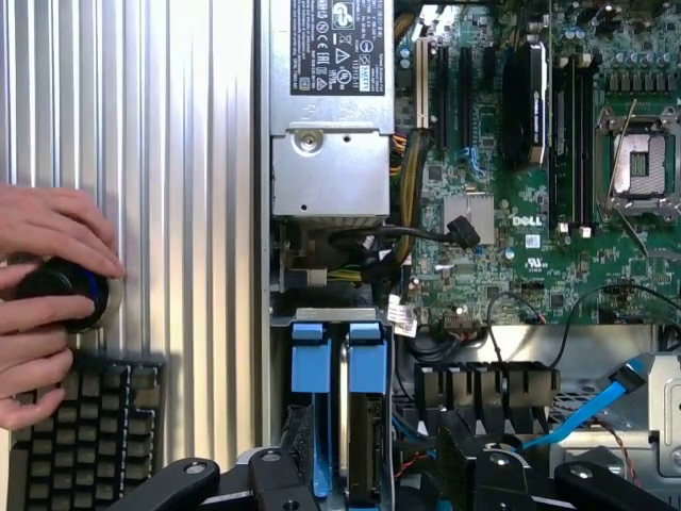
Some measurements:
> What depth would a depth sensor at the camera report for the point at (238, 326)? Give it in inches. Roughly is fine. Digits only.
16
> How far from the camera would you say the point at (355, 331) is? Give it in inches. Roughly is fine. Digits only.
9
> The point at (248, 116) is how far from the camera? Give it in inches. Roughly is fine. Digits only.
15
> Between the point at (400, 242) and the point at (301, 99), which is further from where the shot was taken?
point at (400, 242)
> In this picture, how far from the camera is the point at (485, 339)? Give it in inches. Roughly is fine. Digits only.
15
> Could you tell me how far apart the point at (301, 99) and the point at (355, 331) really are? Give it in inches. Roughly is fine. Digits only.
5
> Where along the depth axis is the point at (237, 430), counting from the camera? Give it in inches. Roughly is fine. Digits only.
16
